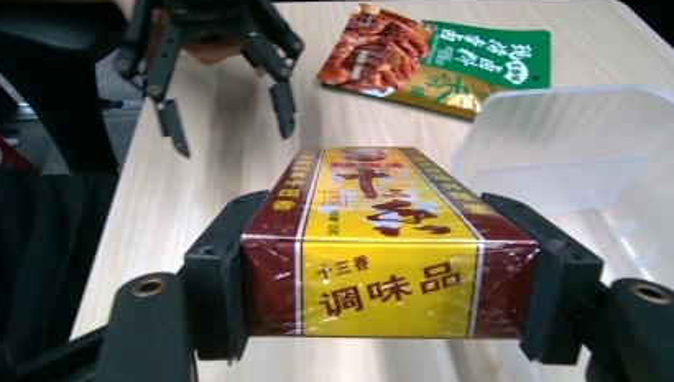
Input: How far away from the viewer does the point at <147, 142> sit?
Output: 12.3in.
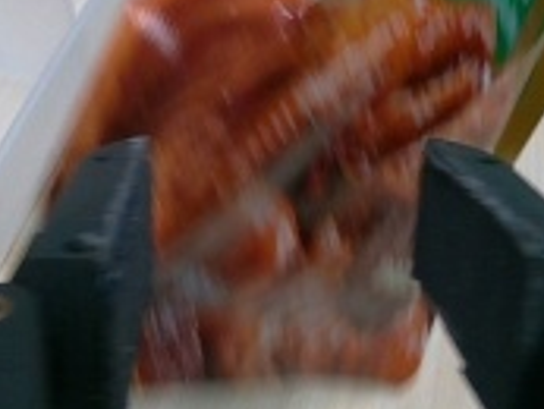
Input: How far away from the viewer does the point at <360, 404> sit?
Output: 8.8in.
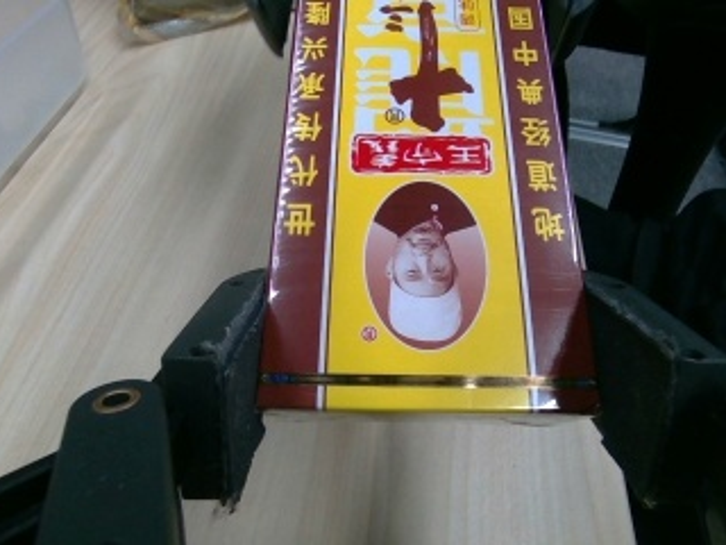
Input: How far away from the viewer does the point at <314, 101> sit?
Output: 4.2in.
